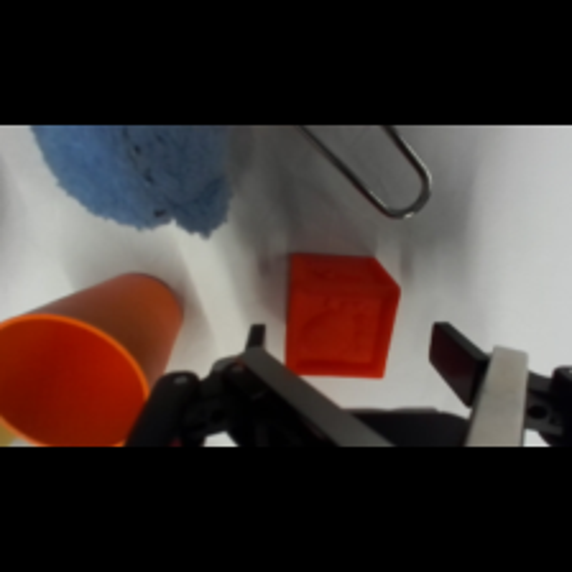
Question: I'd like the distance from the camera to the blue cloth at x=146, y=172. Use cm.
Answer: 9.4 cm.

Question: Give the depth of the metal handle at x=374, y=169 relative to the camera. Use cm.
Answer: Estimated at 17.5 cm.

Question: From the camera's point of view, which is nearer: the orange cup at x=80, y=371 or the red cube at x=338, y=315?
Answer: Going with the red cube.

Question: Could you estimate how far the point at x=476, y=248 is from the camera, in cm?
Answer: I'd say 18.9 cm.

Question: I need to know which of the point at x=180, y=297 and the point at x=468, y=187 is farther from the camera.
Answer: My answer is the point at x=180, y=297.

